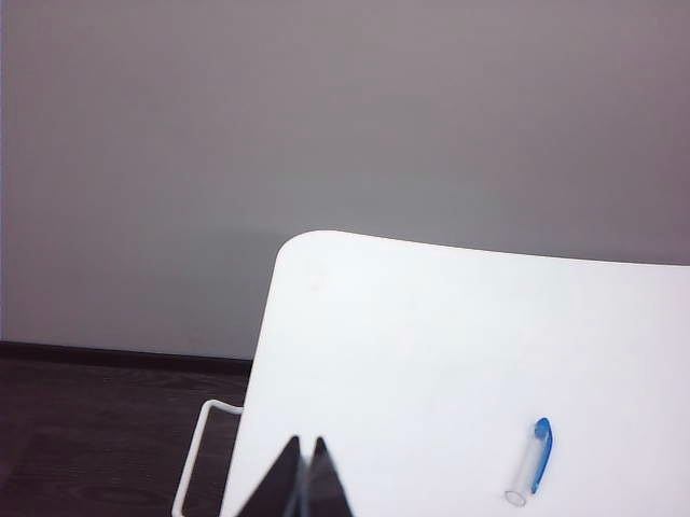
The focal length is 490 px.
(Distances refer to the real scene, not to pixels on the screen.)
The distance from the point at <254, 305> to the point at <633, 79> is 81.5 centimeters.
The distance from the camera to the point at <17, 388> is 114.8 centimeters.
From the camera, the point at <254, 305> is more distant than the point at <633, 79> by 34.3 centimeters.
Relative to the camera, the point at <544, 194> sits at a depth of 86.6 centimeters.
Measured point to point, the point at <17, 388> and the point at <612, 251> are 133.3 centimeters apart.
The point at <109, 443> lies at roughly 106.3 centimeters from the camera.
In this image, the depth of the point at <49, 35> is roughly 73.5 centimeters.
